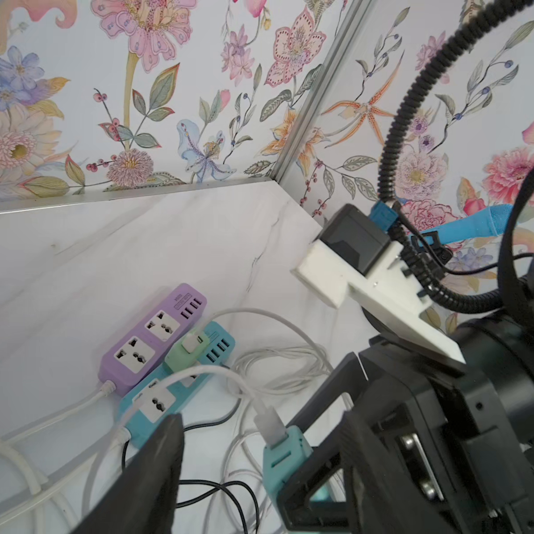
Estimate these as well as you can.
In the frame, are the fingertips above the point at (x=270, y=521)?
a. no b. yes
b.
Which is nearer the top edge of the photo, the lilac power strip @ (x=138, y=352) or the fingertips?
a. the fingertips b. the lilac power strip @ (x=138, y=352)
b.
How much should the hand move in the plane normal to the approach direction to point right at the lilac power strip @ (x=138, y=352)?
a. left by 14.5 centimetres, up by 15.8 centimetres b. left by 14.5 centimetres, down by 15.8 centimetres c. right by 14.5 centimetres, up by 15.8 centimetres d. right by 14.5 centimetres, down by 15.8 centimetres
b.
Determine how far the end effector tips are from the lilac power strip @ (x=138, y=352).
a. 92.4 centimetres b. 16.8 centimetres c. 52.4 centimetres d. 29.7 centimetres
d.
